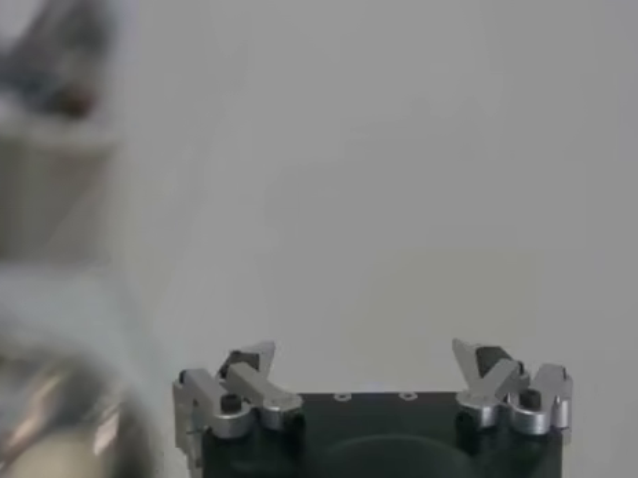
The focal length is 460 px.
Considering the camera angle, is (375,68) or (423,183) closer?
(423,183)

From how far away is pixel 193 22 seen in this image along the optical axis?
2.544ft

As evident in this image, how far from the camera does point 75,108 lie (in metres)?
0.96

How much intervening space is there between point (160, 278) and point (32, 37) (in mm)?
644

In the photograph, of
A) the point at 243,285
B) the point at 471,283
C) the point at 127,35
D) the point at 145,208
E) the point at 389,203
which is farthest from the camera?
the point at 127,35

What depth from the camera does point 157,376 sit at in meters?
0.73

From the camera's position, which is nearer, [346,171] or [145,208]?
[346,171]

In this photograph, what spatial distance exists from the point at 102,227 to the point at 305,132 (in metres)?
0.60

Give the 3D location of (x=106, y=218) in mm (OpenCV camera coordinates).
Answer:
(-437, -42, 962)

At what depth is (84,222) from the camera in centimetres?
102.6

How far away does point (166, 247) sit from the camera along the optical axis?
0.79 metres

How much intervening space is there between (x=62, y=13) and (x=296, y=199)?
818 millimetres

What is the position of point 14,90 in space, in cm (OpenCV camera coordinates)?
(-59.9, -29.2, 92.6)

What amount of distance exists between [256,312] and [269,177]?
18.1 centimetres

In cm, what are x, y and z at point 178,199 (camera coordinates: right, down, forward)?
(-23.4, -6.6, 77.3)

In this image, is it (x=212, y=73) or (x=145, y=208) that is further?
(x=145, y=208)

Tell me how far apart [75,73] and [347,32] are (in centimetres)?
68.2

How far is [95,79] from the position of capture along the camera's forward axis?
95.3 centimetres

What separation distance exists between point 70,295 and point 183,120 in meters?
0.37

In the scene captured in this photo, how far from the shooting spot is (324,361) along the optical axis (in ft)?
1.71

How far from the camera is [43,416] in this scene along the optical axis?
42.6 centimetres

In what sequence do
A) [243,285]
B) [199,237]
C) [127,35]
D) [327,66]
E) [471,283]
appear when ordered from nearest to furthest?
[471,283]
[327,66]
[243,285]
[199,237]
[127,35]

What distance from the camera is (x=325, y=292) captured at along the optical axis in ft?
1.73
